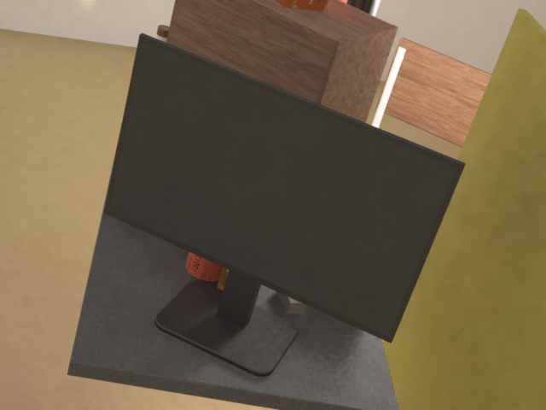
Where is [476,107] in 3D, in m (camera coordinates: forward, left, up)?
(3.144, -0.704, 0.338)

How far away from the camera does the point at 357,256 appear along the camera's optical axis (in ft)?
4.670

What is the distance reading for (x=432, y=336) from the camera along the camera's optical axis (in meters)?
2.180

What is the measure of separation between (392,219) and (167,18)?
3586 millimetres

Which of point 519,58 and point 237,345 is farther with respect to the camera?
point 519,58

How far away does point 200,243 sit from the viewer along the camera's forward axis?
1.522 metres

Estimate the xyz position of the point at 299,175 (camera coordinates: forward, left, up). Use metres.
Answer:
(1.407, -0.040, 0.046)

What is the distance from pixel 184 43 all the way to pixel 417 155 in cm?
62.4

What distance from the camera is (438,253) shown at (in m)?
2.246

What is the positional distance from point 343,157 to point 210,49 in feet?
1.568

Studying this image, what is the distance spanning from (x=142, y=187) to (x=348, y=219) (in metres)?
0.360

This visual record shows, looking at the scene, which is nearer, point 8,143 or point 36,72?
point 8,143

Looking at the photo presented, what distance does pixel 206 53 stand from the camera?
68.21 inches

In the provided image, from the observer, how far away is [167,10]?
15.490 feet

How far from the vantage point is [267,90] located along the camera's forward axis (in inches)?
54.03

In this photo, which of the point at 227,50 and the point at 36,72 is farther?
the point at 36,72

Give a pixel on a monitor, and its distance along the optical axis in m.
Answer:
(271, 203), 1.443 m

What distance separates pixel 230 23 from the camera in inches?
66.21
